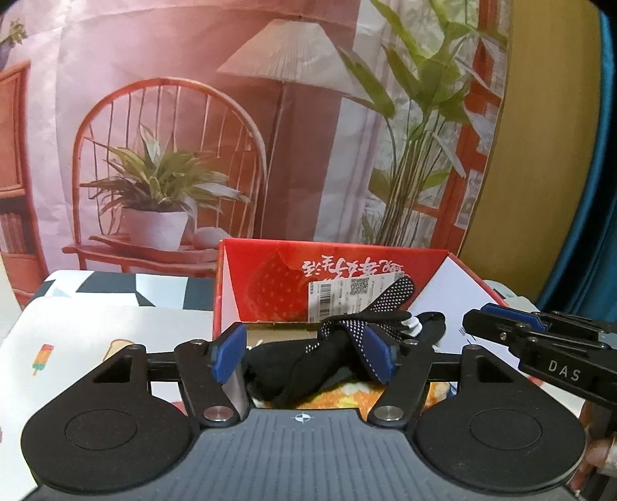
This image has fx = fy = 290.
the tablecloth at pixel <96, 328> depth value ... 11.8 inches
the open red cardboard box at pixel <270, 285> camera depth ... 13.0 inches
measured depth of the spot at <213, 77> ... 15.5 inches
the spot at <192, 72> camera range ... 15.0 inches
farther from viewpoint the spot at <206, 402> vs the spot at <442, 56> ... the spot at <442, 56>
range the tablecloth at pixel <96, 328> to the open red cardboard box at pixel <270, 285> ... 9.8 inches
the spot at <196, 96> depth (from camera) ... 16.0 inches
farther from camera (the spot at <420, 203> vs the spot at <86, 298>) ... the spot at <420, 203>
